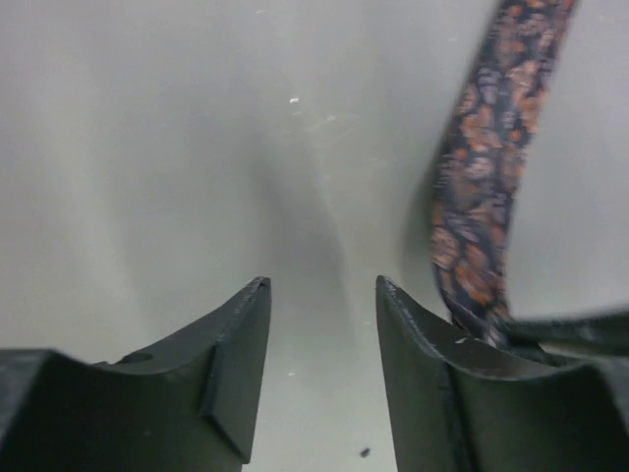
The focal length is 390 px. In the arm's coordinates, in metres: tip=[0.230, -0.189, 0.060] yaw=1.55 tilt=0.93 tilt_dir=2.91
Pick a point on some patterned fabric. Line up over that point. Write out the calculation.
Patterned fabric: at (494, 123)
Spot straight below the gripper: (297, 277)
Gap right in the image ≈ 0.114 m
Gap up in the image ≈ 0.085 m
Image right, in the arm's axes = (cos(yaw), sin(yaw)) = (cos(1.55), sin(1.55)) = (0.021, 1.000)
Image up, in the arm's axes = (-sin(yaw), cos(yaw)) = (-1.000, 0.021)
Move = gap right · image right + gap up · image up = 0.114 · (0.021, 1.000) + 0.085 · (-1.000, 0.021) = (-0.083, 0.116) m
New position = tip + move = (0.230, -0.189) + (-0.083, 0.116) = (0.147, -0.073) m
Length of the move = √((-0.083)² + 0.116²) = 0.143 m
Lined up before the move (within 0.02 m)? 0.143 ≥ 0.02, so no
